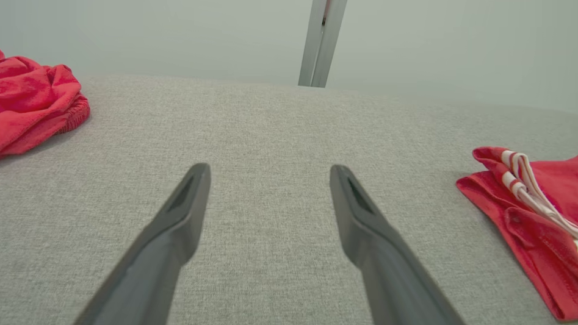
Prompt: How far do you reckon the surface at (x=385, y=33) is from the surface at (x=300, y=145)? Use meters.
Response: About 0.567 metres.

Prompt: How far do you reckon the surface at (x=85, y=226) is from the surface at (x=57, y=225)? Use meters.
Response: About 0.019 metres.

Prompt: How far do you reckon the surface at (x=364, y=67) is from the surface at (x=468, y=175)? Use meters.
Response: About 0.536 metres.

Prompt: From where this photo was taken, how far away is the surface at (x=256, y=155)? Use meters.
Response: About 0.288 metres.

